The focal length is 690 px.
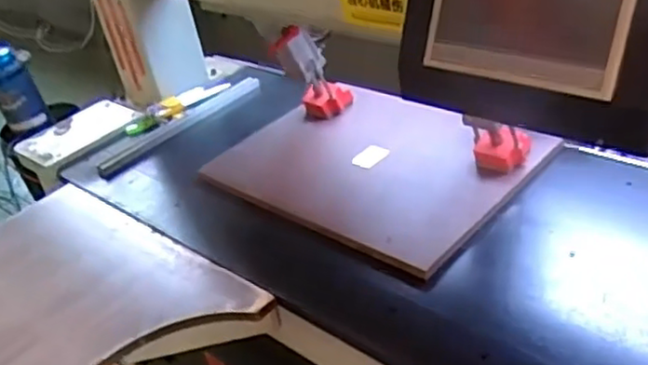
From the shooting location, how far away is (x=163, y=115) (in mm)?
1601

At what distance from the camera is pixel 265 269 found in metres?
1.053

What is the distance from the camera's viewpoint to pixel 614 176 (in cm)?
112.5

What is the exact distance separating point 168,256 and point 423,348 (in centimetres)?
48.0

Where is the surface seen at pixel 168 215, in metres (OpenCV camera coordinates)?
(-0.287, 0.061, 1.272)

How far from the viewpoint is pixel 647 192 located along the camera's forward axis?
1.082 meters

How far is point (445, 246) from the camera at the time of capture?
3.322 feet

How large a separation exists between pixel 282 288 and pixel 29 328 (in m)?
0.393

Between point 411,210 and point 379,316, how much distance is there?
0.235 m

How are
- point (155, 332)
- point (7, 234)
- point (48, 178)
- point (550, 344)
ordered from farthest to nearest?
point (48, 178) → point (7, 234) → point (155, 332) → point (550, 344)

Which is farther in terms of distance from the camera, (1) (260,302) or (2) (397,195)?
(2) (397,195)

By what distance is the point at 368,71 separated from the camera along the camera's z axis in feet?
4.846

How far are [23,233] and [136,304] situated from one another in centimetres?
39.3

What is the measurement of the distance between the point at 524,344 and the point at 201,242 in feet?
1.854

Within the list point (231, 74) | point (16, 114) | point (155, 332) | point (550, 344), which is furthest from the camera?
point (16, 114)

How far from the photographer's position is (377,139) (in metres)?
1.305

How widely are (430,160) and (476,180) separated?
0.104 meters

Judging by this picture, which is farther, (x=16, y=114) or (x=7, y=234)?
(x=16, y=114)

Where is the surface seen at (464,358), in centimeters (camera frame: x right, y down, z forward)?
(17.3, 21.7, 85.4)

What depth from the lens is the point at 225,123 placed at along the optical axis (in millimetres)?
1606

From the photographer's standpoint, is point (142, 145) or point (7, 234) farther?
point (142, 145)

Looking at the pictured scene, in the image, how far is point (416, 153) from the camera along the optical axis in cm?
123.9

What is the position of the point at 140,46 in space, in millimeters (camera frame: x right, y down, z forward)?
(-419, -311, 1573)
